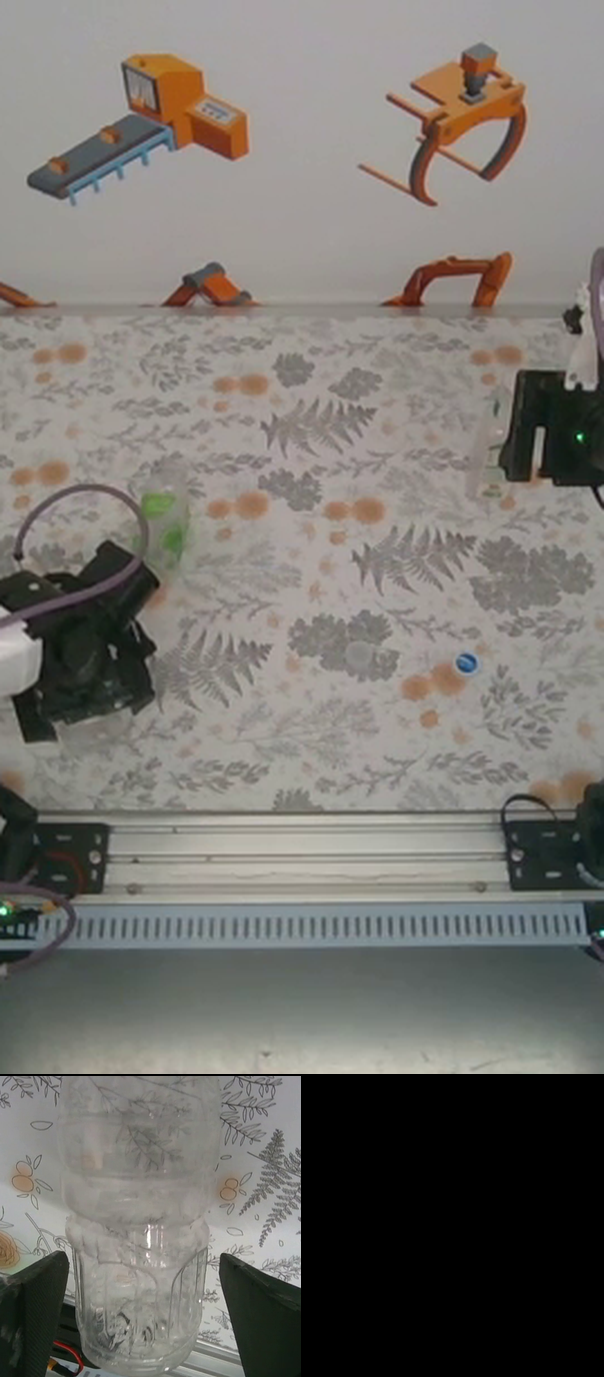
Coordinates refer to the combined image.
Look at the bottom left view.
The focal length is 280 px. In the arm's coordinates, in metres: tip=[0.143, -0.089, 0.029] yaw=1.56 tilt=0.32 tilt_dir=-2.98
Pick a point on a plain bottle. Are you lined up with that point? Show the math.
Plain bottle: at (139, 1180)
Where the gripper would land: (145, 1230)
Gap right in the image ~ -0.001 m
Gap up in the image ~ 0.040 m
Image right, in the arm's axes = (cos(yaw), sin(yaw)) = (cos(1.56), sin(1.56)) = (0.011, 1.000)
Image up, in the arm's axes = (-sin(yaw), cos(yaw)) = (-1.000, 0.011)
Move = gap right * image right + gap up * image up = -0.001 * (0.011, 1.000) + 0.040 * (-1.000, 0.011) = (-0.040, -0.001) m
Target = tip + move = (0.143, -0.089) + (-0.040, -0.001) = (0.103, -0.090) m
Distance to move = sqrt((-0.040)**2 + (-0.001)**2) = 0.040 m
Lined up (within 0.02 m)? 0.040 >= 0.02, so no
